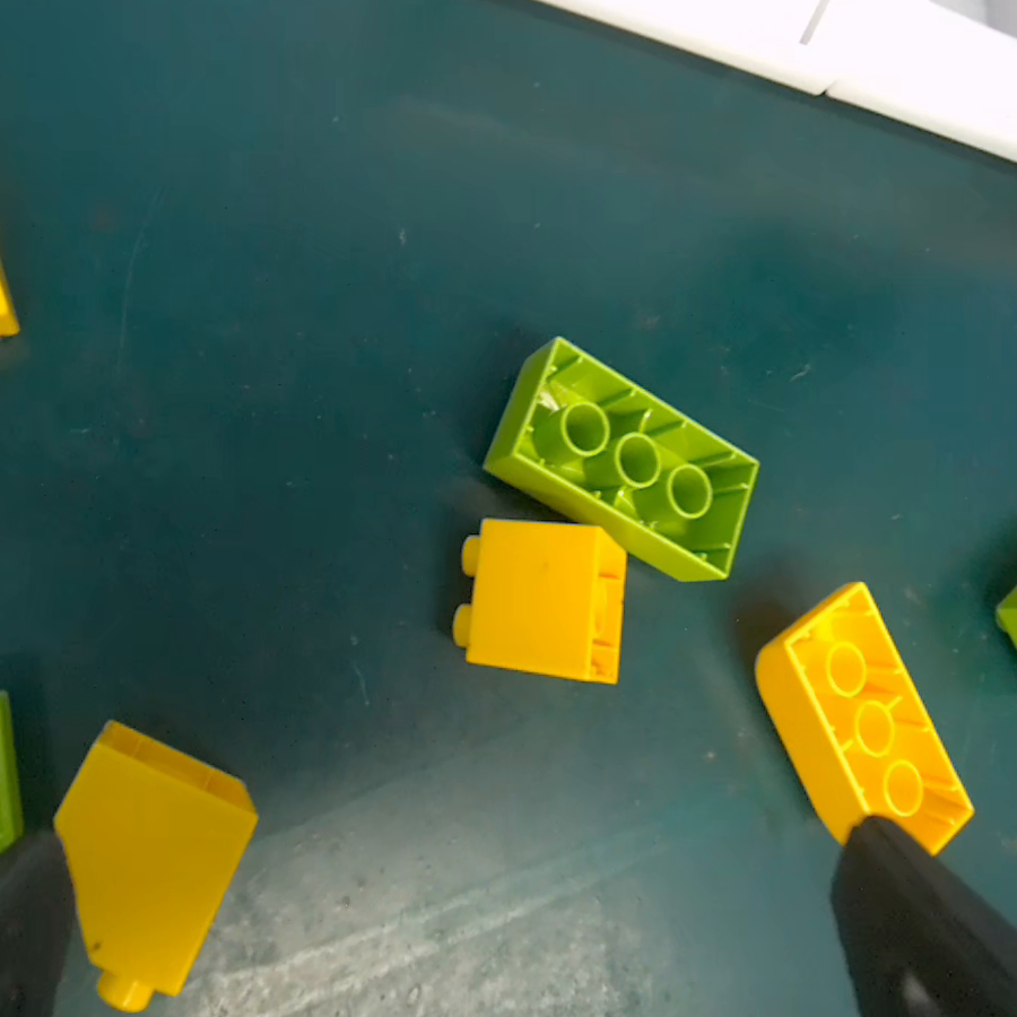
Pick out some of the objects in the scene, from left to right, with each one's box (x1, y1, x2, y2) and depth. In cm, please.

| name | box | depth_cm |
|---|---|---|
| yellow toy block | [54, 722, 258, 1012] | 13.3 |
| yellow toy block | [453, 520, 627, 684] | 17.0 |
| green toy block | [485, 339, 758, 581] | 19.2 |
| yellow toy block | [756, 583, 974, 853] | 19.4 |

